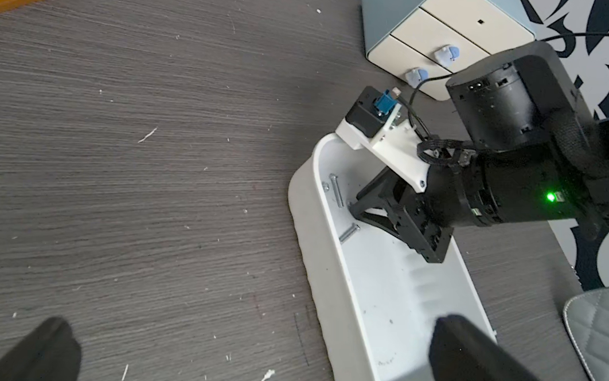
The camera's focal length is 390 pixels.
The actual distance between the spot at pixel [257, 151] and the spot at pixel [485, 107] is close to 8.3 in.
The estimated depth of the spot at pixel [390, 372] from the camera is 16.0 in.
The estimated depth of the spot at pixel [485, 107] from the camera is 11.4 in.
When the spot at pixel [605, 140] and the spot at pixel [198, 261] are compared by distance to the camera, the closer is the spot at pixel [605, 140].
